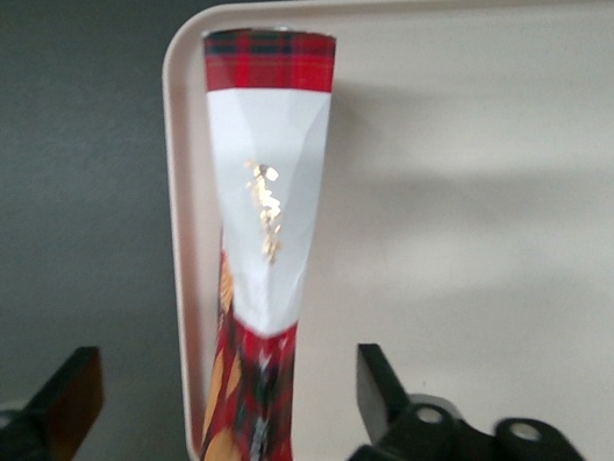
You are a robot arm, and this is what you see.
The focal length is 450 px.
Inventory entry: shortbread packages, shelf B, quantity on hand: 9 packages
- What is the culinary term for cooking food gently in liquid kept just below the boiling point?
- Simmering
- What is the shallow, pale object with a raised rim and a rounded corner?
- A beige tray
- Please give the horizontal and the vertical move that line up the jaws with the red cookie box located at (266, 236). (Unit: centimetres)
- right 1.4 cm; up 4.8 cm
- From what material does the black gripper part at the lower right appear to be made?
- The black gripper part appears to be made of plastic.
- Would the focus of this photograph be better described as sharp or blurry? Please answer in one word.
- Blurry
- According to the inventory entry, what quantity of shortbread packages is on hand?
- The entry states that 9 packages are on hand.
